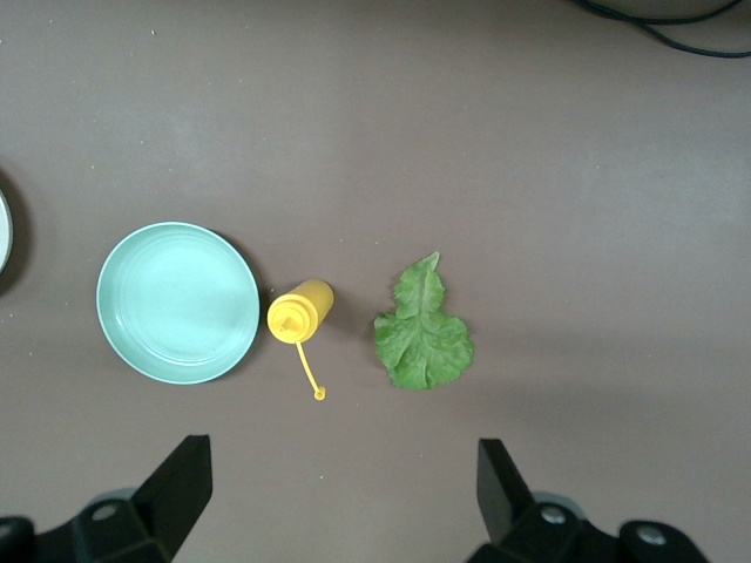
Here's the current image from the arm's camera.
the yellow squeeze bottle at pixel <298, 311> relative to the jaws, all three axes please
[inches] A rough figure will do.
left by 2in; up by 0in; forward by 10in
How much does the wrist need to advance for the fingertips to be even with the leaf at pixel <424, 345>? [inches] A rough figure will do.
15in
In the left-right direction, how far is the leaf at pixel <424, 345> from the fingers? [inches] A rough figure will do.
right by 3in
